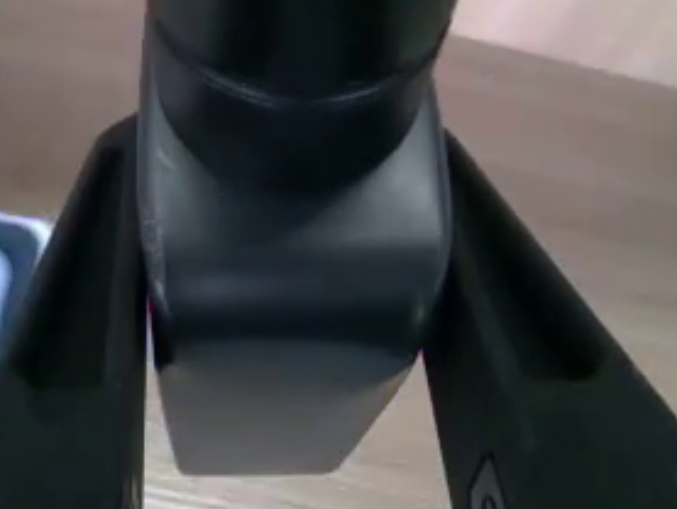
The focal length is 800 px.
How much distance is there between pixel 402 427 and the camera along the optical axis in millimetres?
396

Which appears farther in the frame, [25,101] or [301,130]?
[25,101]

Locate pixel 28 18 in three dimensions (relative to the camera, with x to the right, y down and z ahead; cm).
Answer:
(-19.3, -14.6, 45.7)

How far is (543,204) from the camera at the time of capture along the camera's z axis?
1.677 feet

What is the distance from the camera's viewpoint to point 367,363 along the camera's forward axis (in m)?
0.10

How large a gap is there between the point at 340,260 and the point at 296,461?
0.07 meters

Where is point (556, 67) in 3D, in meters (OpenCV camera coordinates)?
(0.152, -0.136, 0.593)

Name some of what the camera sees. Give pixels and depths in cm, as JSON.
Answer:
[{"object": "dark bottle", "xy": [289, 113], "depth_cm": 7.3}]

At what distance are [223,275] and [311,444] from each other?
2.40 inches

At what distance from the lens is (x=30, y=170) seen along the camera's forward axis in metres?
0.40

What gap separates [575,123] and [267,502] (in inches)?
13.60

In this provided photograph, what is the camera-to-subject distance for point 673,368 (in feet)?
1.55

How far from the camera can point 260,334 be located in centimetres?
9.4

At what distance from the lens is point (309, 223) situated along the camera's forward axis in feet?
0.29

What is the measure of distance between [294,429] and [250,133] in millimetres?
68

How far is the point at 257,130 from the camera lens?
76 millimetres
